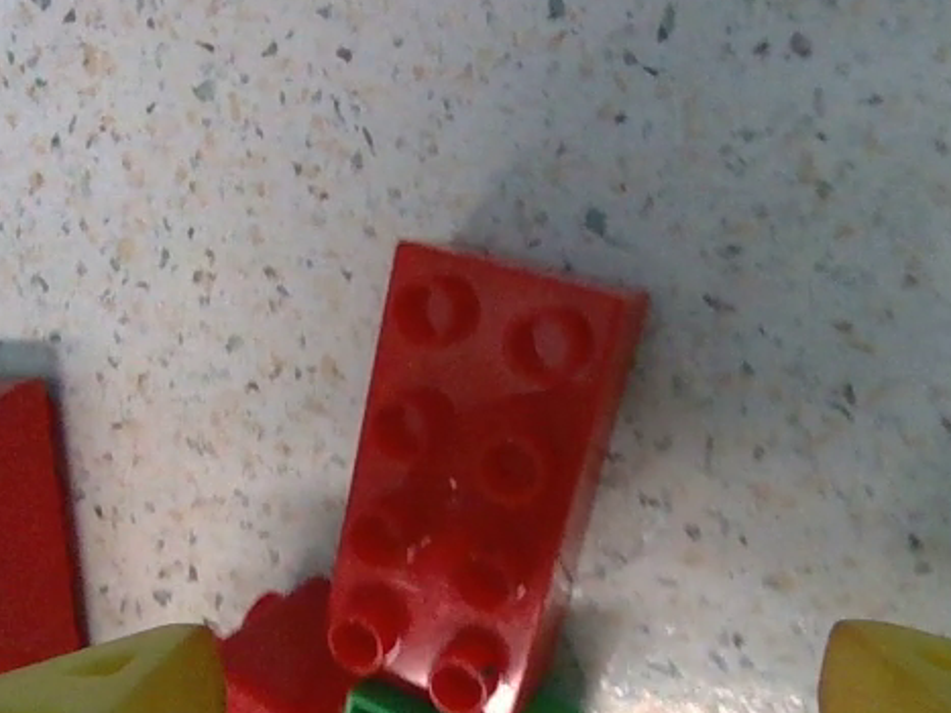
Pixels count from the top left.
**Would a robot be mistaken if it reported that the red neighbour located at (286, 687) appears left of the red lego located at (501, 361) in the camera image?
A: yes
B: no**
B

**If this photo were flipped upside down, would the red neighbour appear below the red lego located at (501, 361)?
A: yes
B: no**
B

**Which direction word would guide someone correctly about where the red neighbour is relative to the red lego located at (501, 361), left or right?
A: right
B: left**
B

